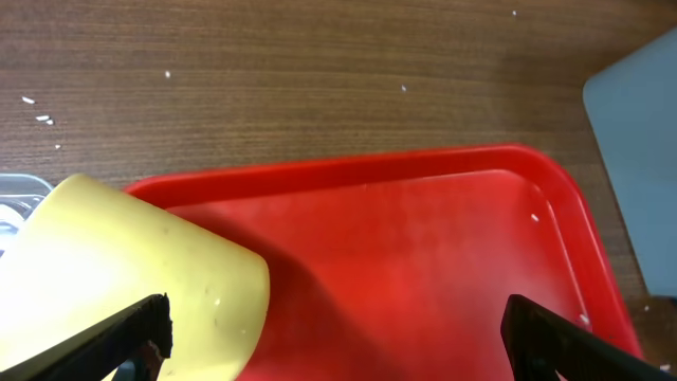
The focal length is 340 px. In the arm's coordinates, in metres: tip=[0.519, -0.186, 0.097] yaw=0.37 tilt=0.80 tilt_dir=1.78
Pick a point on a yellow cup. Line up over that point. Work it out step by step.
Yellow cup: pixel (104, 252)
Where the gripper would land: (307, 310)
Offset right in the picture ≈ -0.070 m
Offset up in the picture ≈ 0.018 m
Picture right, in the arm's axes = (cos(yaw), sin(yaw)) = (cos(0.37), sin(0.37)) = (0.932, 0.362)
Picture up, in the arm's axes = (-sin(yaw), cos(yaw)) = (-0.362, 0.932)
Move = offset right · picture right + offset up · picture up = -0.070 · (0.932, 0.362) + 0.018 · (-0.362, 0.932) = (-0.072, -0.009) m
New position = tip + move = (0.519, -0.186) + (-0.072, -0.009) = (0.447, -0.195) m
Length of the move = √((-0.072)² + (-0.009)²) = 0.073 m
Already lined up (within 0.02 m)? 0.073 ≥ 0.02, so no
